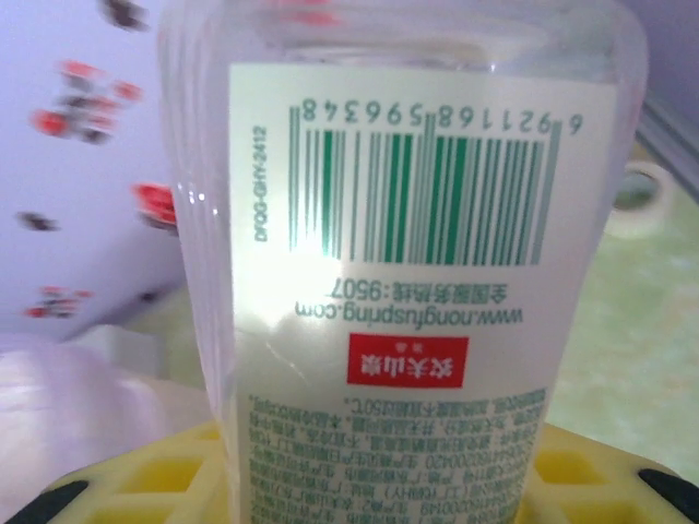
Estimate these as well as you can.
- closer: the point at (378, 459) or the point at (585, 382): the point at (378, 459)
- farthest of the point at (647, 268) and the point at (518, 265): the point at (647, 268)
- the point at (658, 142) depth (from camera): 18 inches
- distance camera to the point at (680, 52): 17 inches
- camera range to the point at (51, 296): 28 inches
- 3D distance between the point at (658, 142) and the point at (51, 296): 35 inches
